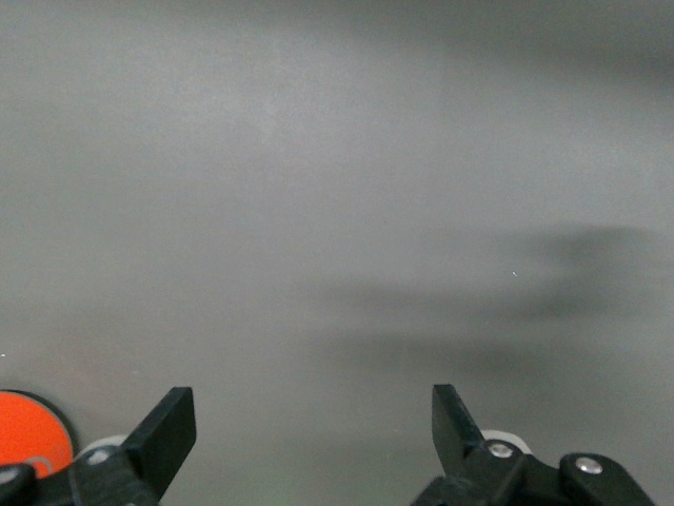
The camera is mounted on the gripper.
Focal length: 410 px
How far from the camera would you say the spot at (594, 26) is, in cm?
Around 50.1 cm

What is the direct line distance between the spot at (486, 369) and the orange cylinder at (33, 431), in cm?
Around 63.8 cm

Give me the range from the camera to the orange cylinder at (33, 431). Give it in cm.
Around 55.9 cm

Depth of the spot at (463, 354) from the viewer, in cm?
Around 57.6 cm

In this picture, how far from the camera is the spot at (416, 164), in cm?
Around 52.9 cm

